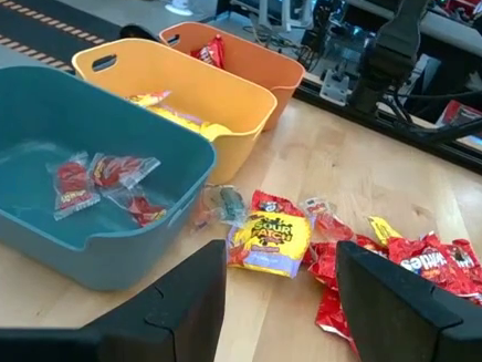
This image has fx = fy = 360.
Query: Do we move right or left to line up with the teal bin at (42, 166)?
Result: left
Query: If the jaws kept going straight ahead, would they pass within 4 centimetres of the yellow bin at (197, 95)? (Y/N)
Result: N
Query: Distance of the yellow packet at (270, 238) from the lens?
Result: 32.5 centimetres
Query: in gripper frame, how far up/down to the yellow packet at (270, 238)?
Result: down by 9.4 centimetres
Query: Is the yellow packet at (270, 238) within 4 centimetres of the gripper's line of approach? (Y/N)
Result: N
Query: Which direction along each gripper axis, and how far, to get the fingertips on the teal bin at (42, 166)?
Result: left by 21.1 centimetres; down by 3.5 centimetres; forward by 22.5 centimetres
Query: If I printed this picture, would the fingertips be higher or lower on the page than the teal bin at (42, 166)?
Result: lower
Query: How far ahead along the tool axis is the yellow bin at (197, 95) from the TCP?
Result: 38.7 centimetres
